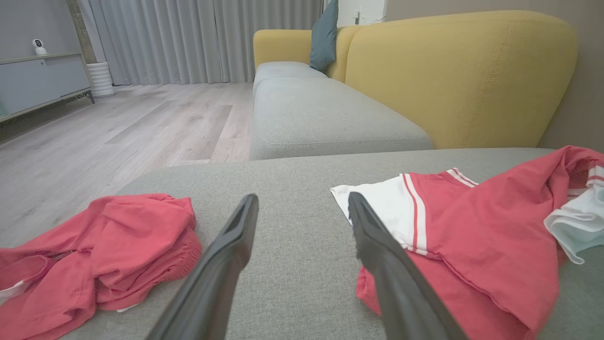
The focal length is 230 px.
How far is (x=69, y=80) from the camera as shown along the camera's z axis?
205.1 centimetres

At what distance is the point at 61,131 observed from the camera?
163.9 cm

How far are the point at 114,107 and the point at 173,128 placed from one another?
3.492 feet

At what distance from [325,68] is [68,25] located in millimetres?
2850

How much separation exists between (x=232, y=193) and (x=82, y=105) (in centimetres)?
308.5

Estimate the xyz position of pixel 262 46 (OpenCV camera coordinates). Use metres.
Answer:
(-0.442, -1.503, 2.562)

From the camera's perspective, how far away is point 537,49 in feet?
1.766

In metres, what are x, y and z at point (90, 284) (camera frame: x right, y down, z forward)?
(-0.186, 0.092, 0.194)

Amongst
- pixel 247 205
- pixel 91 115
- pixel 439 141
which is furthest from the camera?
pixel 91 115

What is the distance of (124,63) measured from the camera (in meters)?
3.173

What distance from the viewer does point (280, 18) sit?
321.3cm

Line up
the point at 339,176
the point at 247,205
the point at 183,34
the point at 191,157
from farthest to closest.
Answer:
the point at 183,34 > the point at 191,157 > the point at 339,176 > the point at 247,205

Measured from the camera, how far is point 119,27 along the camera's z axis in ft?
9.686

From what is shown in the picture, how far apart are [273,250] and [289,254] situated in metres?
0.020

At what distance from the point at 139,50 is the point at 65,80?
1432mm

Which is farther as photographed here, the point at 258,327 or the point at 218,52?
the point at 218,52

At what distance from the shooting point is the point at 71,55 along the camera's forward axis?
2.064 m

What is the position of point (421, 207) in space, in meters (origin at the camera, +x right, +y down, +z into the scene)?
(0.158, 0.035, 0.301)

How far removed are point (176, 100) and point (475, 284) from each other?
2.879 metres

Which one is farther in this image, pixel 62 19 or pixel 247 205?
pixel 62 19

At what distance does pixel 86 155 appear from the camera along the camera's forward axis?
131.7 centimetres

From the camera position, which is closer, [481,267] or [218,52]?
[481,267]

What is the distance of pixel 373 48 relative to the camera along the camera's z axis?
1.159 m
